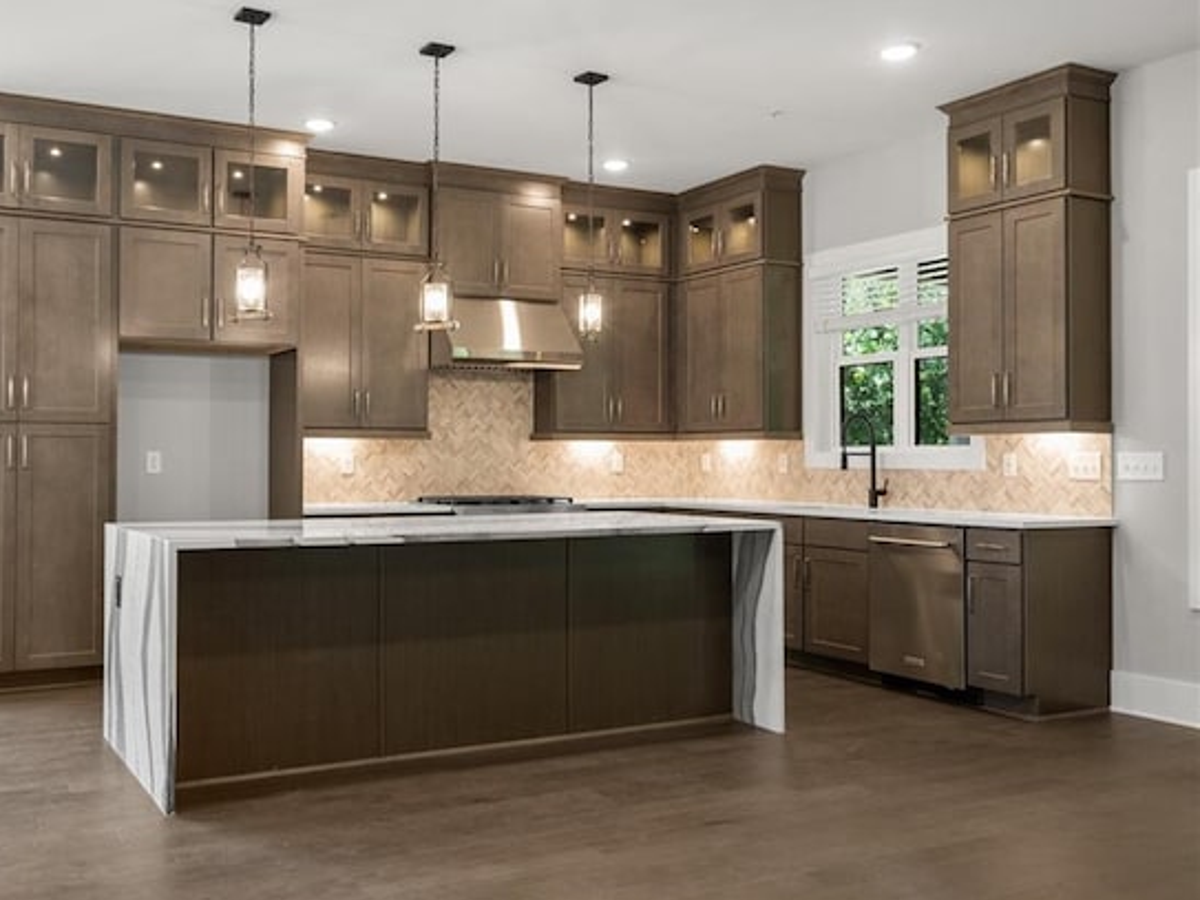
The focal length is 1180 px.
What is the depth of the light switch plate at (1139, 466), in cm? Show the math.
Edge pixels: (1115, 466), (1164, 466)
Actual span ≈ 21.8 cm
Apparent span = 1164 − 1115 = 49 px
Distance = focal length × actual span ÷ apparent span = 1180 × 21.8 ÷ 49 = 525.0 cm
